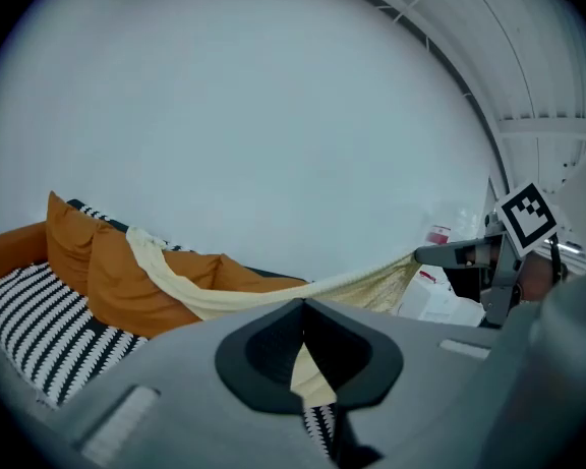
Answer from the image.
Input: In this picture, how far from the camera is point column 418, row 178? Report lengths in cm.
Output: 75.5 centimetres.
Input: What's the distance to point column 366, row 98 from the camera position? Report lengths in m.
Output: The camera is 0.575 metres from point column 366, row 98.
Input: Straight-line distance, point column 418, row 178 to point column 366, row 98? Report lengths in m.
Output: My estimate is 0.575 metres.
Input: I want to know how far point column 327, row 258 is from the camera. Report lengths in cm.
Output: It's about 76.6 centimetres away.
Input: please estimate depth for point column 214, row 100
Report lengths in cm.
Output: 47.6 centimetres, roughly.
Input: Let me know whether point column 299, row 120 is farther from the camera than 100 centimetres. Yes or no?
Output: No.
